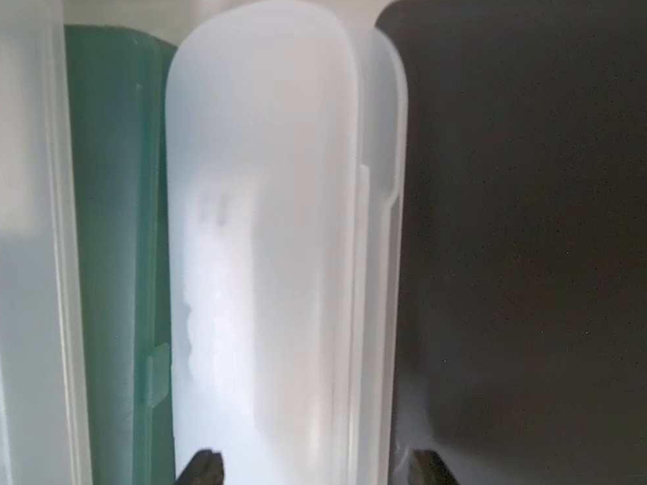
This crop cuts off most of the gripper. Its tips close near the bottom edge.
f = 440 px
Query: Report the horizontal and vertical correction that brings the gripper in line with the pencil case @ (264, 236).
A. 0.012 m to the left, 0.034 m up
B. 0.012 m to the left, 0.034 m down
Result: A
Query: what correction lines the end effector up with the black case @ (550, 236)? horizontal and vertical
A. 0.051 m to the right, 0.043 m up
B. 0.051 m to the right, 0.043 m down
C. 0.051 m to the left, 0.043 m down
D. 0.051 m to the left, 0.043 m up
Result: A
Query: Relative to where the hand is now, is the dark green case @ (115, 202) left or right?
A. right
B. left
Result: B
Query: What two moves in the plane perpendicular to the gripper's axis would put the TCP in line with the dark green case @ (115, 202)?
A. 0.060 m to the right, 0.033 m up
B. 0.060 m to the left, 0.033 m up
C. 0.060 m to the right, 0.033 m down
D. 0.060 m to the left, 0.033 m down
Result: B
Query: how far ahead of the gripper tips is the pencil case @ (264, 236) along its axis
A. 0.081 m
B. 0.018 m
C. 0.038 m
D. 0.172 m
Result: C
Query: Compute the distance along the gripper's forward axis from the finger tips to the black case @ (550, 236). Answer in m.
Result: 0.021 m
